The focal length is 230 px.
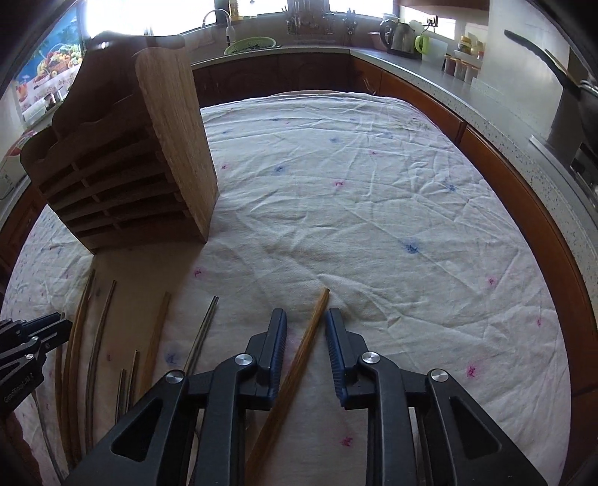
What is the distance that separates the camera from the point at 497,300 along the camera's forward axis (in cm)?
12.1

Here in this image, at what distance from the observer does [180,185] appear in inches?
4.70

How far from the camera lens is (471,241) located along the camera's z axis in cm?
15.1

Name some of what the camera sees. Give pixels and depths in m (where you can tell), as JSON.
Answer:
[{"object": "tablecloth", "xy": [355, 194], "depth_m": 0.181}, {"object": "grey counter", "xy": [467, 82]}]

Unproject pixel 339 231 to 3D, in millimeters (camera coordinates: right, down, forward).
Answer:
(25, -18, 160)

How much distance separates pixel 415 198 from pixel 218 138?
0.243 metres

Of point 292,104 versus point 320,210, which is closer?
point 320,210

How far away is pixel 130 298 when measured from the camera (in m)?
0.132

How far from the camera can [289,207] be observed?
0.175 m

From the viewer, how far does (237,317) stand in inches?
4.98

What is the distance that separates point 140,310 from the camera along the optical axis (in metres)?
0.127

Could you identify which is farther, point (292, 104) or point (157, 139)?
point (292, 104)

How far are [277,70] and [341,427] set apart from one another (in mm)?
1288

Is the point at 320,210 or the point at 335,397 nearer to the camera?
the point at 335,397

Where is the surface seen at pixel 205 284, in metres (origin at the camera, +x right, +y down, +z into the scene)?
(-0.063, 0.018, 0.139)

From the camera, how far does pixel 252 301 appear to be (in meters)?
0.132

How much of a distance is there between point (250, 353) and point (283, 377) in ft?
0.120

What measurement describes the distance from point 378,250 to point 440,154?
183mm
